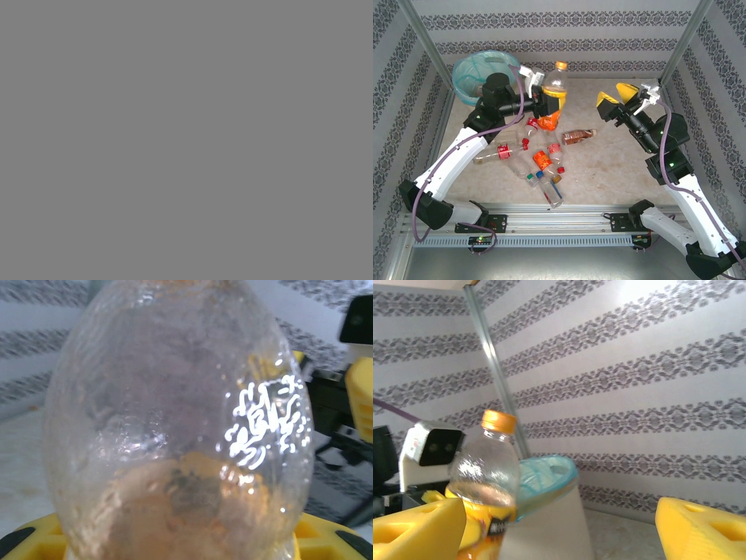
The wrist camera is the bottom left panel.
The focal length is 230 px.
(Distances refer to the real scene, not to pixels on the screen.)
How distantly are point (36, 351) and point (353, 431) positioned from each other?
718mm

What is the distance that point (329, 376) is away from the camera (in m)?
0.224

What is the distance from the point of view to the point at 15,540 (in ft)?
0.192

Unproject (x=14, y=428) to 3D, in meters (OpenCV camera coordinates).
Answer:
(-0.451, 0.016, 0.610)

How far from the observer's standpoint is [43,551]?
5.7cm

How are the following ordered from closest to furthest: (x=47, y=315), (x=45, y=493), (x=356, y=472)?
1. (x=45, y=493)
2. (x=47, y=315)
3. (x=356, y=472)

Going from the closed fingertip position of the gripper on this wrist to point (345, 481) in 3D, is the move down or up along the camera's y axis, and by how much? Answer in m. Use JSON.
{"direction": "down", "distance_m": 0.137}

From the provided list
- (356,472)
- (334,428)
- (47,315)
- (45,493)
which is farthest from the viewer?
(356,472)

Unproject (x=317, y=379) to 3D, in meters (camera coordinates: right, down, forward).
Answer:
(0.138, -0.043, 0.231)

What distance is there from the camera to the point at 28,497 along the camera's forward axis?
0.480 meters

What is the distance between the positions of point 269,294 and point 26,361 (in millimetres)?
649

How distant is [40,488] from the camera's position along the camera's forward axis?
1.663 ft

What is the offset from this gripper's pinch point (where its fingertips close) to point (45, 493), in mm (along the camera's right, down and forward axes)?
(-304, 125, 408)

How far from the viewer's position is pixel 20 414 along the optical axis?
26.07 inches

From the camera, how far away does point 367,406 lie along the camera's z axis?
0.438ft

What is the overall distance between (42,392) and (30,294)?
29.0 cm

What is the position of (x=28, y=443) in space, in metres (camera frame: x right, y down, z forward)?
(-0.400, 0.056, 0.588)

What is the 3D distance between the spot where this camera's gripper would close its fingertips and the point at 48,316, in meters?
0.686

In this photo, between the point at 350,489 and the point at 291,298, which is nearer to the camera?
the point at 291,298

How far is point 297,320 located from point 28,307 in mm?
645

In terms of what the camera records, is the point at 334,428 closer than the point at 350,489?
Yes

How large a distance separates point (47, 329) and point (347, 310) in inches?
26.41

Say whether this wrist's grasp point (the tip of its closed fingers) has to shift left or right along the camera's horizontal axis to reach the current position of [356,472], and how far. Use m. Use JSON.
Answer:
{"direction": "right", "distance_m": 0.483}

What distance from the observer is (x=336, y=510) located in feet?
2.278

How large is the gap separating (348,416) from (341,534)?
181mm

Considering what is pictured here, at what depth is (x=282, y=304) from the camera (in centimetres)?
55.2

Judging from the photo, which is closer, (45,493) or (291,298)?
(45,493)
